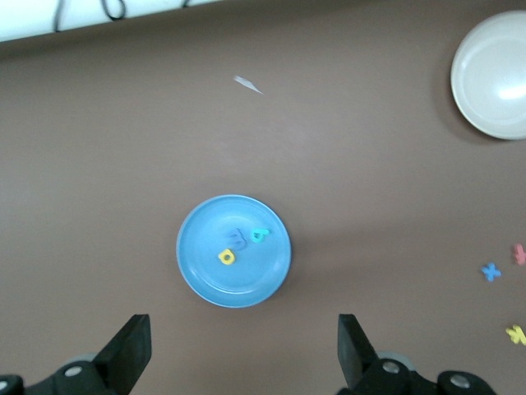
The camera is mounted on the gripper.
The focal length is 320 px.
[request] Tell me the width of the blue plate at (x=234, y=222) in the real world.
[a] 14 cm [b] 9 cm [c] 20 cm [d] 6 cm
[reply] [c] 20 cm
